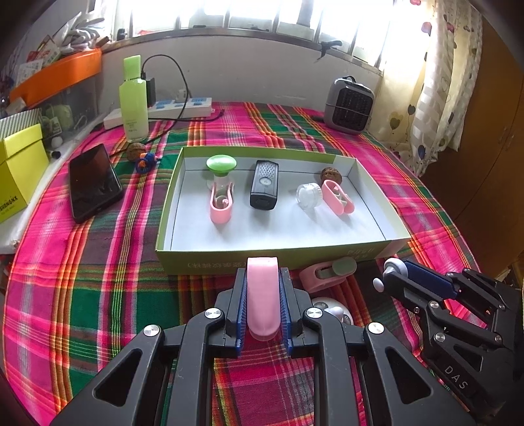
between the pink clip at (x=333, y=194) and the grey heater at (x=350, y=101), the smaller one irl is the pink clip.
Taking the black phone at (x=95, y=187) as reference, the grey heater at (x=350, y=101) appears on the right side in the photo.
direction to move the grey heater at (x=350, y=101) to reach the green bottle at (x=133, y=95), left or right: left
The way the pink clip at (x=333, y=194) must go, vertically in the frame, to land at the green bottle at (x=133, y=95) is up.
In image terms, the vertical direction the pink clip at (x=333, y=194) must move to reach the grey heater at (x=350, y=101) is up.
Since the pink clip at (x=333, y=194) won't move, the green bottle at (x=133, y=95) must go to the right in the image to meet it.
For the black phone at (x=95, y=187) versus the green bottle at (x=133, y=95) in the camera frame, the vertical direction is down.
